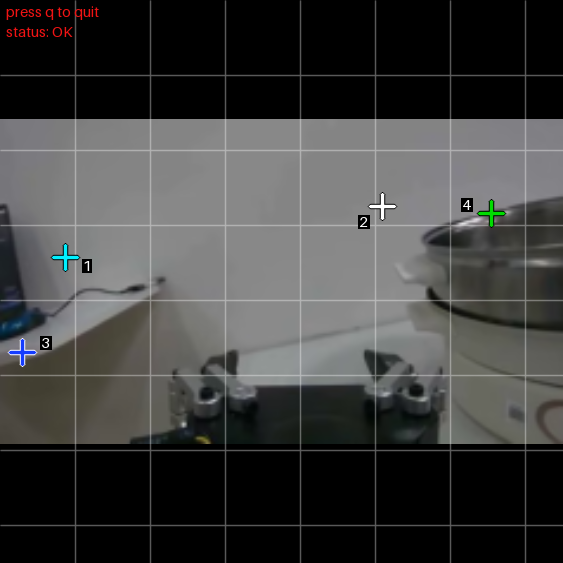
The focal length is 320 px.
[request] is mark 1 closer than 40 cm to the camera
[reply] No.
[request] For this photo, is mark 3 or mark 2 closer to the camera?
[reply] Mark 3.
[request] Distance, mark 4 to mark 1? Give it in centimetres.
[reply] Approximately 85.6 cm.
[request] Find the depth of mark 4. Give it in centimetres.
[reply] Approximately 45.6 cm.
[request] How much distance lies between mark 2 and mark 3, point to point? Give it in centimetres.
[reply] Approximately 64.8 cm.
